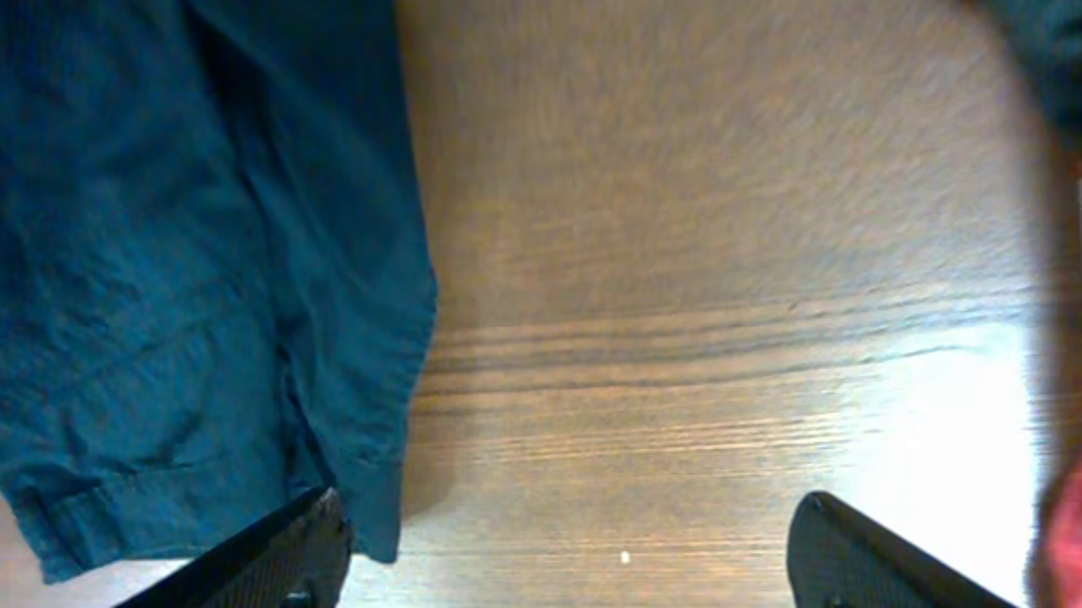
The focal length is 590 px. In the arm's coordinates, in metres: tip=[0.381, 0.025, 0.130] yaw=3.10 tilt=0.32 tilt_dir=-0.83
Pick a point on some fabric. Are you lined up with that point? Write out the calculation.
Fabric: pixel (214, 280)
Spot straight below the gripper: (651, 323)
Offset right in the picture: about -0.171 m
Offset up in the picture: about 0.014 m
Picture right, in the arm's axes = (cos(yaw), sin(yaw)) = (cos(3.10), sin(3.10)) = (-0.999, 0.042)
Picture up, in the arm's axes = (-sin(yaw), cos(yaw)) = (-0.042, -0.999)
Move = offset right * picture right + offset up * picture up = -0.171 * (-0.999, 0.042) + 0.014 * (-0.042, -0.999) = (0.170, -0.021) m
Target = tip + move = (0.381, 0.025) + (0.170, -0.021) = (0.551, 0.004) m
Length of the move = sqrt(0.170^2 + (-0.021)^2) = 0.171 m
Lined up (within 0.02 m)? 0.171 >= 0.02, so no
